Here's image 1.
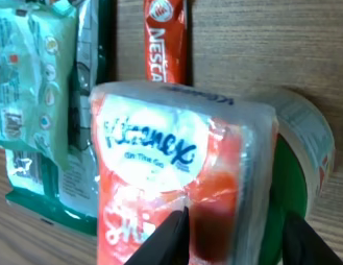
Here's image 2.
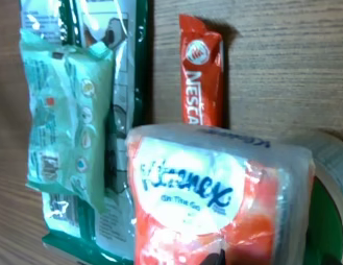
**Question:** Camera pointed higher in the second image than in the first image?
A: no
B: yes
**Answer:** B

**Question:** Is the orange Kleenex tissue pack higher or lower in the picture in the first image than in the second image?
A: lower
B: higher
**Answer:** B

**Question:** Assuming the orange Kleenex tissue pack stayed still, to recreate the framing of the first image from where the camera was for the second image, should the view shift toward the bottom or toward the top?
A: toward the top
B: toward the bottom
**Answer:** B

